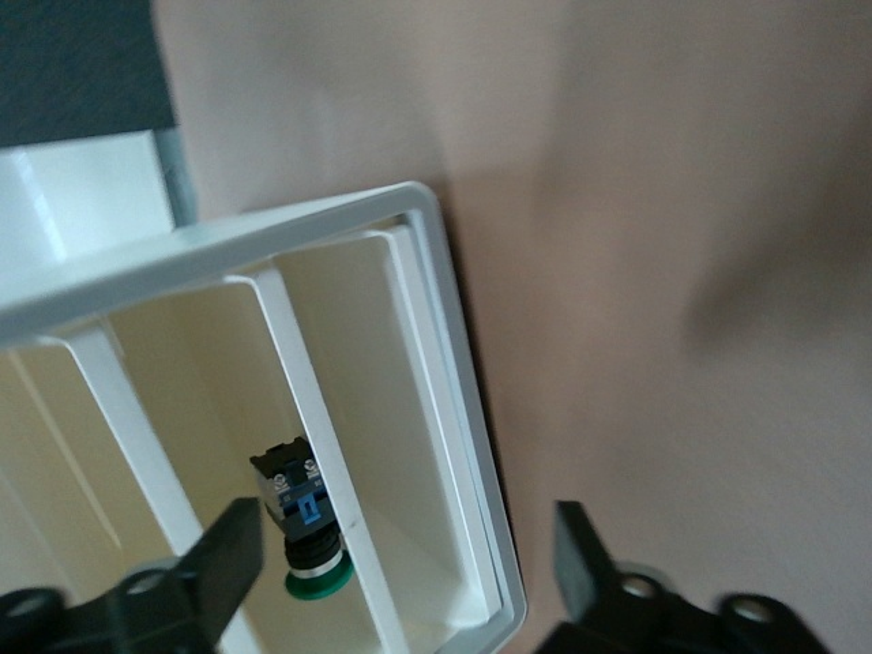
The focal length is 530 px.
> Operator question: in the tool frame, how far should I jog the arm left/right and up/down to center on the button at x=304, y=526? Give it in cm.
left by 5.7, then down by 4.2
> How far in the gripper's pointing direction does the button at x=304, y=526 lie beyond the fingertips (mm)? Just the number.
93
